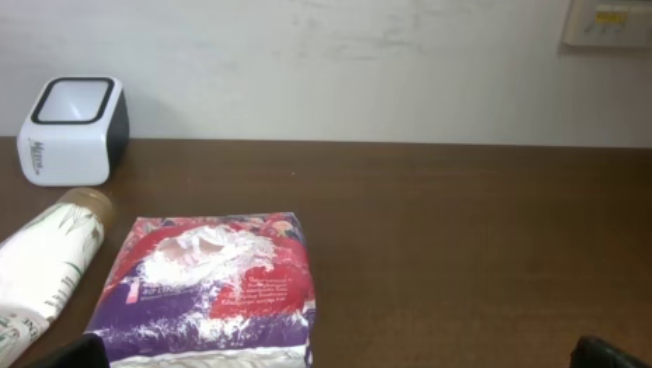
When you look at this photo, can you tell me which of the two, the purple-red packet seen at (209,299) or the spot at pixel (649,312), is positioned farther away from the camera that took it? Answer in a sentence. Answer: From the camera's viewpoint, the farther of the purple-red packet seen at (209,299) and the spot at pixel (649,312) is the spot at pixel (649,312).
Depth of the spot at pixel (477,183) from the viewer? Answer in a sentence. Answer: The range from the camera to the spot at pixel (477,183) is 54.3 cm.
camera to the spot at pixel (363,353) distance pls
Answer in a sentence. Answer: Relative to the camera, the spot at pixel (363,353) sits at a depth of 30.9 cm.
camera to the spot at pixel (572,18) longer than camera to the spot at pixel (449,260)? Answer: Yes
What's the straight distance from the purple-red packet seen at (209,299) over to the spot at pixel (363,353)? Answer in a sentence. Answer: A string stretched from the purple-red packet seen at (209,299) to the spot at pixel (363,353) would measure 11.4 cm.
